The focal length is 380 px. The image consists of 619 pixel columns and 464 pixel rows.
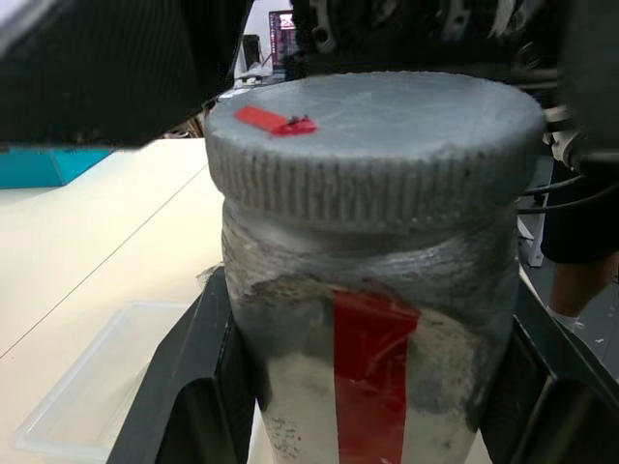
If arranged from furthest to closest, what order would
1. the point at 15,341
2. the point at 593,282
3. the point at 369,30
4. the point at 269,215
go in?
the point at 593,282
the point at 15,341
the point at 369,30
the point at 269,215

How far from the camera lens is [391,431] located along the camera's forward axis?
0.065 metres

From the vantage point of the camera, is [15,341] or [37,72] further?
[15,341]

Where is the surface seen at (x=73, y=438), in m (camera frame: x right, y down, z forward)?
(-0.138, 0.121, 0.222)

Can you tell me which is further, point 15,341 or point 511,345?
point 15,341

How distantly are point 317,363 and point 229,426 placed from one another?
2.0 centimetres

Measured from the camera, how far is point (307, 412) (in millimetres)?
67

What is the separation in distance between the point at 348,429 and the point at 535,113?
0.196 feet

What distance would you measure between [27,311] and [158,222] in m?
0.168

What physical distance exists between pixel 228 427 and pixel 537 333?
0.053m

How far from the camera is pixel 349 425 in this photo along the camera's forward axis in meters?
0.066

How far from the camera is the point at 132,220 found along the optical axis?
477 millimetres

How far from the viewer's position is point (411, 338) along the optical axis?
0.056m

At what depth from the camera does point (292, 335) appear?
0.194 ft

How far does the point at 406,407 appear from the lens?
0.062 m

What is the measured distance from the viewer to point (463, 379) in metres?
0.061

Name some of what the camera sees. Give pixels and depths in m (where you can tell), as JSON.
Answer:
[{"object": "grey ribbed lid", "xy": [377, 135]}, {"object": "jar", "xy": [281, 388], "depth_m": 0.066}, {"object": "box", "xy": [88, 388]}]

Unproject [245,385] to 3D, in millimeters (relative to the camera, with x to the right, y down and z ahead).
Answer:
(-12, 28, 71)
